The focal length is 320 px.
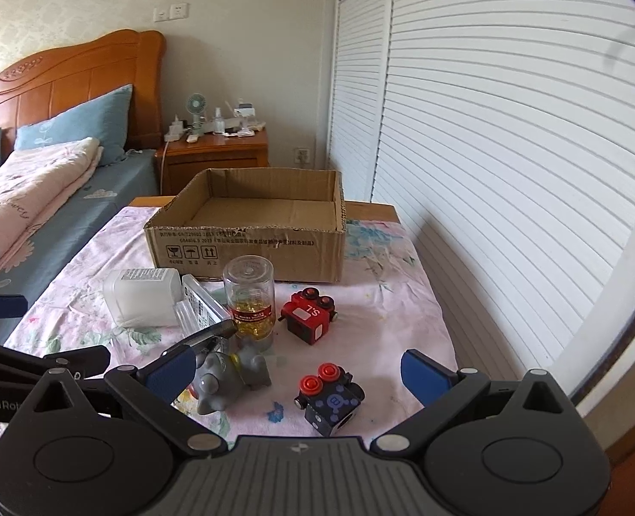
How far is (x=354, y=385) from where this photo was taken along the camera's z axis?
26.0 cm

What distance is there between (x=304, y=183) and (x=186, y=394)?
0.431 metres

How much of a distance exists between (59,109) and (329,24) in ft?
4.640

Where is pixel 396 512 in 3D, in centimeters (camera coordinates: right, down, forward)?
(1.3, 3.9, 3.6)

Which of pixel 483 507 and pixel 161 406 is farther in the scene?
pixel 161 406

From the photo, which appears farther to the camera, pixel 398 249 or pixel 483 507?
pixel 398 249

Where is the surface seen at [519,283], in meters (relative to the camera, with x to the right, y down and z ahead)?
(0.296, 0.033, 0.397)

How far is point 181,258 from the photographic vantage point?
38.4 centimetres

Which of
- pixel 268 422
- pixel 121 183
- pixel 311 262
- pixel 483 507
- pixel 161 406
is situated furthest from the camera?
pixel 121 183

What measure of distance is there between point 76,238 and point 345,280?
2.280ft

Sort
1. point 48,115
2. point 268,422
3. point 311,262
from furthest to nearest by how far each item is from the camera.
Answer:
point 48,115
point 311,262
point 268,422

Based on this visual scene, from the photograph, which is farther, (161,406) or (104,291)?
(104,291)

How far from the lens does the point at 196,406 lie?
0.252 metres

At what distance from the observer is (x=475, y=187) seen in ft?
1.604

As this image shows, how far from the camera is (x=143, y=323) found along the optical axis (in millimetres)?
317

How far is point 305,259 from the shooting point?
38.5cm

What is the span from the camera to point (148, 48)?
1091 millimetres

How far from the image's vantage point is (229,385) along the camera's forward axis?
24.3 centimetres

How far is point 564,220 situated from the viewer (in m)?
0.309

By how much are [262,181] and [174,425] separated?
0.560 metres

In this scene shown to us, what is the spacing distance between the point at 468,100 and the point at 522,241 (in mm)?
267

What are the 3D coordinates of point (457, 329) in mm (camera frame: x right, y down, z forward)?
(269, 133, 560)

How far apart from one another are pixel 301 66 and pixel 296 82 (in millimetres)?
93
